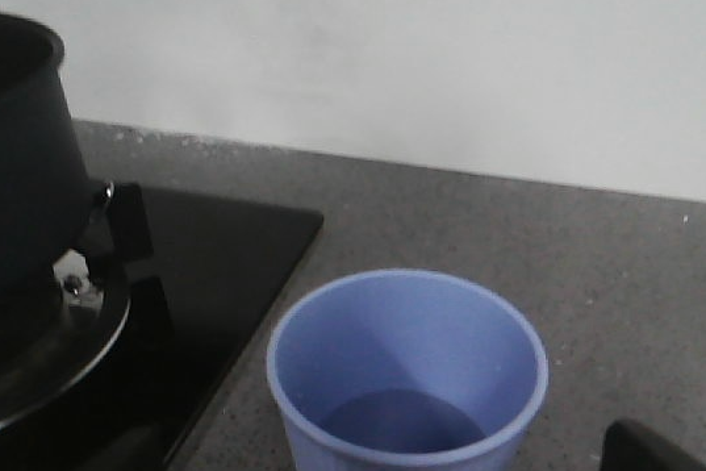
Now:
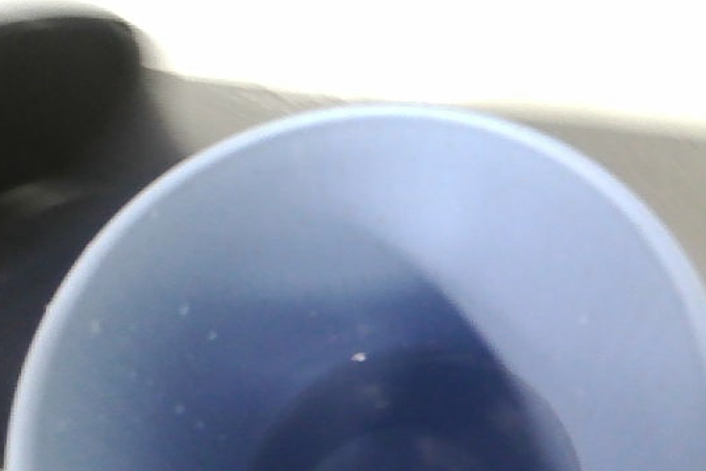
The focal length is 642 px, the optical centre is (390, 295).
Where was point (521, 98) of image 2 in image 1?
[332, 120]
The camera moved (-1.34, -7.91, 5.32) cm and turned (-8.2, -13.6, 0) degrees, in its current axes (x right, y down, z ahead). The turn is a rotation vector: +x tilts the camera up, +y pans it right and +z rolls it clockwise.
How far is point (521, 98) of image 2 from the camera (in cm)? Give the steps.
Match in image 1: (332, 120)
Lens distortion: small
Without the rotation = (332, 120) rotated by (8.2, 13.6, 0) degrees = (486, 15)
Shift in y = 15 − 98 = -83 px
Pixels from centre = 15 − 295 = -280 px
Depth = (focal length × move down − pixels from centre × move ahead) ÷ shift = (642 × (-7.91) − (-280) × 5.32) ÷ (-83) = (-5078.22 − (-1489.6)) ÷ (-83) = -3588.62 ÷ (-83) = 43.2 cm
